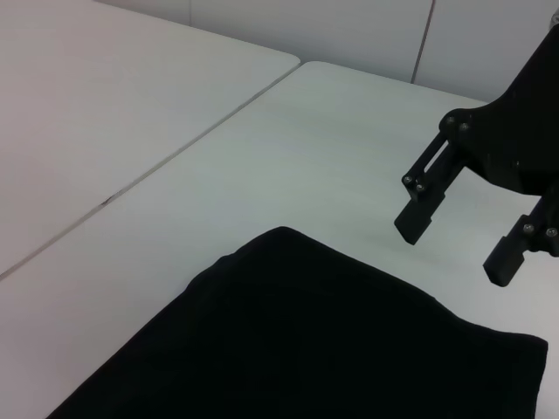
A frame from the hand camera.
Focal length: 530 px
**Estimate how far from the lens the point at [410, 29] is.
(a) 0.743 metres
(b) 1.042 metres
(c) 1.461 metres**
(a) 0.743 metres

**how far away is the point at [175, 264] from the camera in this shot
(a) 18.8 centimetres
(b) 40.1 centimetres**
(b) 40.1 centimetres

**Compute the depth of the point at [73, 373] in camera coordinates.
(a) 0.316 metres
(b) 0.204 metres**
(a) 0.316 metres

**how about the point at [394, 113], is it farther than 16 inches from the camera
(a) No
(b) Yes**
(b) Yes

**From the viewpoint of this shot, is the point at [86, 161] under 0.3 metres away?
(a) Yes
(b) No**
(b) No

